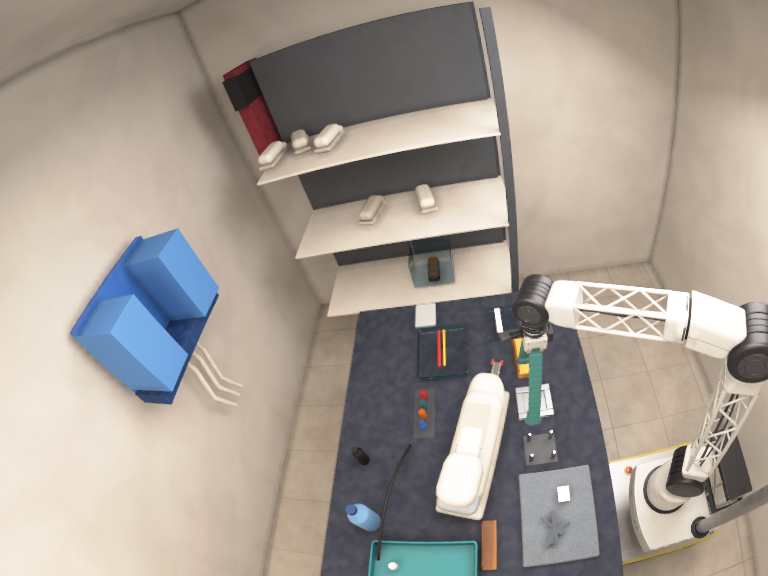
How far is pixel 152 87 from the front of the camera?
1421mm

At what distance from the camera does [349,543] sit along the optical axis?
3.785ft

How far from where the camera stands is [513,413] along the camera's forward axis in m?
1.359

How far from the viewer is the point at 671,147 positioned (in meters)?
1.850

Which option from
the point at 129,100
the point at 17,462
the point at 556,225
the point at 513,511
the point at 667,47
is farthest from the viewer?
the point at 556,225

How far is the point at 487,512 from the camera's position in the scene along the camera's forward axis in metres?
1.120

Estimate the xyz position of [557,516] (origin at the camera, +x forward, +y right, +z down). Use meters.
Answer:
(1.021, 0.579, 0.762)

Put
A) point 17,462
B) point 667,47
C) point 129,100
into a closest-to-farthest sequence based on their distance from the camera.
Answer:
point 17,462 → point 129,100 → point 667,47

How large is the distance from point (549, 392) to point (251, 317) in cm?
165.3

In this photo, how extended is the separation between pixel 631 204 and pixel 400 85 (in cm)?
175.9

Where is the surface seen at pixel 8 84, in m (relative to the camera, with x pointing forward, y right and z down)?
(0.691, -1.257, -0.681)

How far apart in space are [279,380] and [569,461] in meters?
1.798

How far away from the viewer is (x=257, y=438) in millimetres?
1997

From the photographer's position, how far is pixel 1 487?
59.0 cm

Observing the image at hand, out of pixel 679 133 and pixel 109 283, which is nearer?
pixel 109 283

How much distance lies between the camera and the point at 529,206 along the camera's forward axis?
2.331 meters

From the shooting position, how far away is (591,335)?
7.421ft

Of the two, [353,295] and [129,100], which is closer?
[129,100]

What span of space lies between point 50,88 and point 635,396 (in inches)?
126.40

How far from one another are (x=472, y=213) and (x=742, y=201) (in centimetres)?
145.0

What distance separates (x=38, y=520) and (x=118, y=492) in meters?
0.369

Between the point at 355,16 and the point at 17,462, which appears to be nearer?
the point at 17,462

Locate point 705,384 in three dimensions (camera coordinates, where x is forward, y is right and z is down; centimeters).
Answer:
(172.8, 200.5, 60.2)
